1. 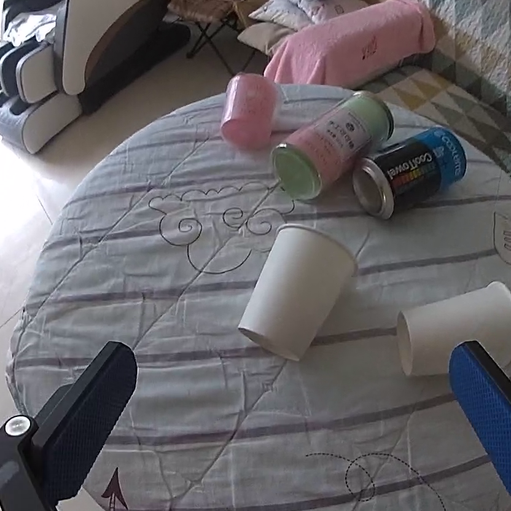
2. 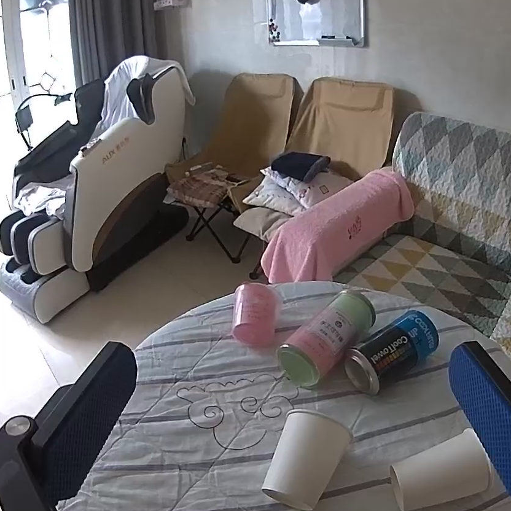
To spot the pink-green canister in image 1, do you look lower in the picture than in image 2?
No.
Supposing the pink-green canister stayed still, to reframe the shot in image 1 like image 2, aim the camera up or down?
Up.
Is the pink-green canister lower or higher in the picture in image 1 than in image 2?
Higher.
